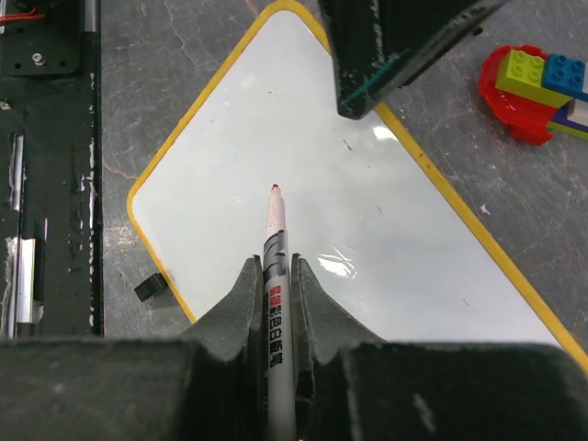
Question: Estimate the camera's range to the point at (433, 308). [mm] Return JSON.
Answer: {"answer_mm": 203}

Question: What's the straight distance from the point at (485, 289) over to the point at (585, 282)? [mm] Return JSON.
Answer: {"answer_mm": 249}

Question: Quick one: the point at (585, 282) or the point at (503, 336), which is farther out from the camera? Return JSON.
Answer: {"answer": "point at (585, 282)"}

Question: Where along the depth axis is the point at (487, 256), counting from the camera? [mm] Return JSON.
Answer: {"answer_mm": 193}

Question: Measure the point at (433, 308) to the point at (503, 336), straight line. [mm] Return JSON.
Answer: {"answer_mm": 34}

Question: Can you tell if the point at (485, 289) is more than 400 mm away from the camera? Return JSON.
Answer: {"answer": false}

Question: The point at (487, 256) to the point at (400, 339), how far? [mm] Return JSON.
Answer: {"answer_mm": 61}

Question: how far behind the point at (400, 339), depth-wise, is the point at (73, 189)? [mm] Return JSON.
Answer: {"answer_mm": 137}

